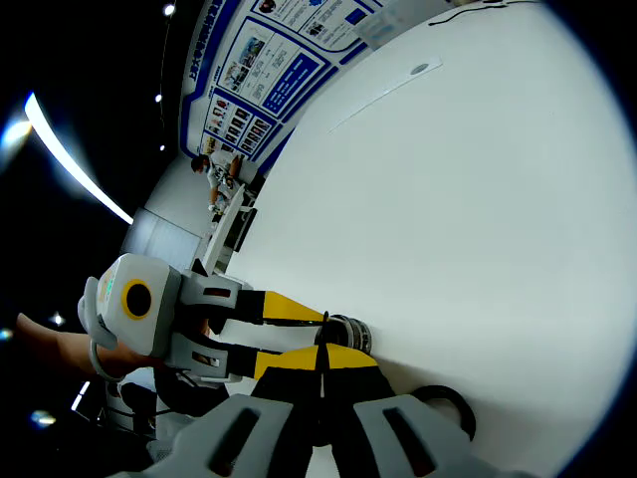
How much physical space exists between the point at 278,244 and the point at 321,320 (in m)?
0.243

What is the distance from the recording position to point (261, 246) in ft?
1.437

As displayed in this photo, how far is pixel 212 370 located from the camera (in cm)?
11.6

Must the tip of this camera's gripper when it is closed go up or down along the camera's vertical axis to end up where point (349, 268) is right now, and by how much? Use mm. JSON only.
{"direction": "up", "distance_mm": 42}

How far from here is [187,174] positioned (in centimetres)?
371.9

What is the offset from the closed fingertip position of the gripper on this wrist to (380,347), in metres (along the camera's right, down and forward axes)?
(0.035, 0.006, 0.001)

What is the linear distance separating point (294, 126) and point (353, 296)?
288.2cm

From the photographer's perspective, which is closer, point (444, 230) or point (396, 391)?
point (396, 391)

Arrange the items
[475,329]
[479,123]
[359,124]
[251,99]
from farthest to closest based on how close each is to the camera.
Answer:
[251,99] > [359,124] > [479,123] > [475,329]

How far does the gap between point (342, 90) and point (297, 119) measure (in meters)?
2.136

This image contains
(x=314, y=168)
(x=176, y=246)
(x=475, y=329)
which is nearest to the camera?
(x=475, y=329)

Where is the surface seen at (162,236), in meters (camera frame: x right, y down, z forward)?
(-3.276, -0.202, 3.424)

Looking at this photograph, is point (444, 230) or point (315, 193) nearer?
point (444, 230)

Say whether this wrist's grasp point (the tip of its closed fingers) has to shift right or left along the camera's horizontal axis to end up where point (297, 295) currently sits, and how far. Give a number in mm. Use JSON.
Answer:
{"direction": "left", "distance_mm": 33}

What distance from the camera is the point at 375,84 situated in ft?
1.169

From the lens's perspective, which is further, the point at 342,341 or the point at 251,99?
the point at 251,99

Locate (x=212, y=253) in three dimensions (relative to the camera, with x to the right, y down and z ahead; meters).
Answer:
(-1.118, 0.072, 1.942)

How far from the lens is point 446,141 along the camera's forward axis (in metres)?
0.148

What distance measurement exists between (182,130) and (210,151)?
760 millimetres

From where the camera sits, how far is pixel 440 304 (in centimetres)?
10.7

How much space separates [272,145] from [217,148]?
4.026 ft

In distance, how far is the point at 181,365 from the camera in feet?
0.378

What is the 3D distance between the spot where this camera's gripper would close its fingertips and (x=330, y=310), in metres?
0.057

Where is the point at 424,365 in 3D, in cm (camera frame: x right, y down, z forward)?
(5.8, 6.8, 9.6)

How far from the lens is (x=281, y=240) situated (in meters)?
0.357

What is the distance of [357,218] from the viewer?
20.9 centimetres

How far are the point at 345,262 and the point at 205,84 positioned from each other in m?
3.177
